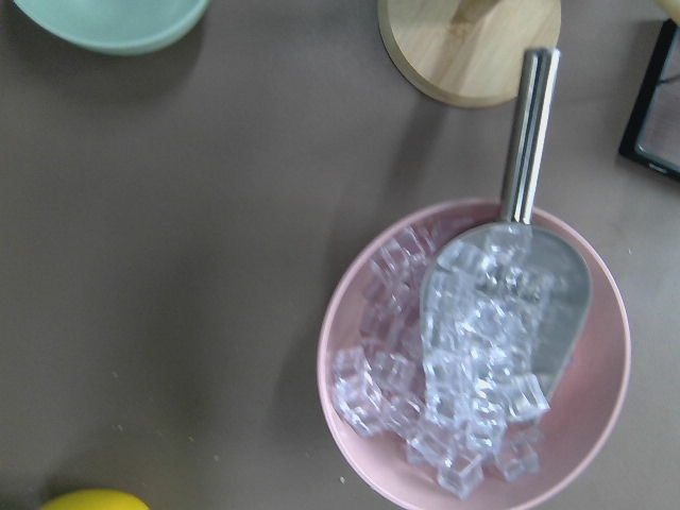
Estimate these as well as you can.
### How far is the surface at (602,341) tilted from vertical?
11°

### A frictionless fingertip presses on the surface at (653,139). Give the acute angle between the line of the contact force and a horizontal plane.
89°

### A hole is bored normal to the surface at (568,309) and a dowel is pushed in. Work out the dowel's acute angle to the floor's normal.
70°

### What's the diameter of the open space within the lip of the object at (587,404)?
7.7 in

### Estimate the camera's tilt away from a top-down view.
9°

